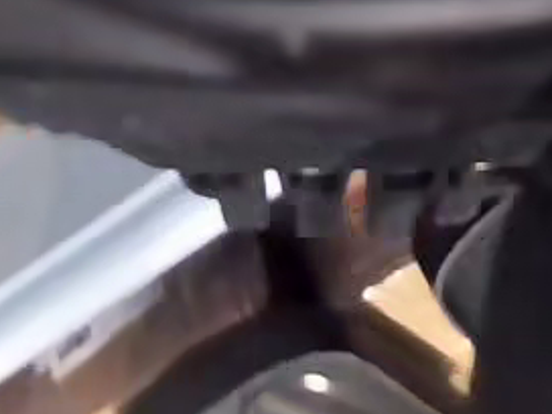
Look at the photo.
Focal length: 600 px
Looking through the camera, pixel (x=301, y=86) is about 2.3 inches away.
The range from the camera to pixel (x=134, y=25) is 2.2 inches.
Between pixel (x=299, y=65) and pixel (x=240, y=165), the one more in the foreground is pixel (x=299, y=65).
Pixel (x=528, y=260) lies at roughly 2.2 inches from the camera.
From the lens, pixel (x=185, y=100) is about 2.5 inches away.
